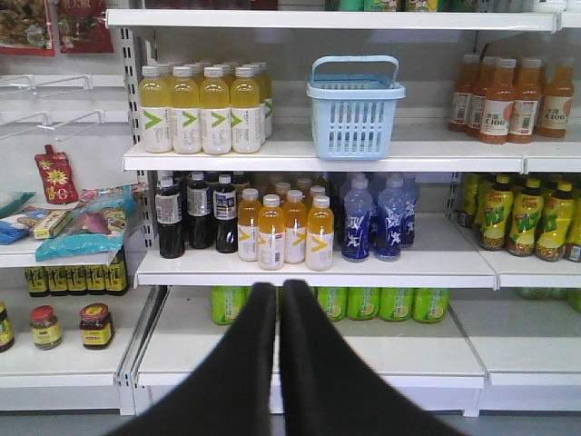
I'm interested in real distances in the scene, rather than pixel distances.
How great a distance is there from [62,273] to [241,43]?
2.940 feet

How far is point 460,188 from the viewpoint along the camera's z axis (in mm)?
1240

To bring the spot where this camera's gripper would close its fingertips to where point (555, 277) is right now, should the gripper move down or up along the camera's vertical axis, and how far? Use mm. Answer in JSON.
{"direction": "down", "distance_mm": 138}

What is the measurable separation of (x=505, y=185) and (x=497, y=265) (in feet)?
0.604

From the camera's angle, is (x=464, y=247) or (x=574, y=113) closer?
(x=464, y=247)

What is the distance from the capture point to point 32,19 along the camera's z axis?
113.8 cm

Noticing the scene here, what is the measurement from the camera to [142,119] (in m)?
0.982

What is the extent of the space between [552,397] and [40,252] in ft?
4.192

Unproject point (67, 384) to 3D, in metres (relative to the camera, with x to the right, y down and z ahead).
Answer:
(-0.536, 0.465, 1.143)

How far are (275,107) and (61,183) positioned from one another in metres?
0.680

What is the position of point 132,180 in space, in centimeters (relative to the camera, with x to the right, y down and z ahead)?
(-44.7, -6.2, 137.1)

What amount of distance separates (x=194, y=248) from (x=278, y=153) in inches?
15.03

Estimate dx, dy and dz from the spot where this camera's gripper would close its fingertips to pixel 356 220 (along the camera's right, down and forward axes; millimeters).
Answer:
(168, 13, 864)

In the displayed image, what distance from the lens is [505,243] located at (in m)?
1.067

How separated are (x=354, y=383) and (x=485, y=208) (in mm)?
1103

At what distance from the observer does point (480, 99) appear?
3.713ft

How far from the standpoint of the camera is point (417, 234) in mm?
1149

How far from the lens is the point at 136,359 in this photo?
1202mm

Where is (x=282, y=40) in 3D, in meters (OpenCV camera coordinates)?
(0.009, -0.446, 1.247)

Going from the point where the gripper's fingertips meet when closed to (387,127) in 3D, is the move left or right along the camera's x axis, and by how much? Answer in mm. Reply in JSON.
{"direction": "right", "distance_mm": 197}

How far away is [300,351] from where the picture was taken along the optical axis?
0.277ft

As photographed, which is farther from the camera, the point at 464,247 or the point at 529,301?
the point at 529,301

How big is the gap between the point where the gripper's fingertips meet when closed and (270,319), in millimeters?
27

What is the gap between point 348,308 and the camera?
46.08 inches
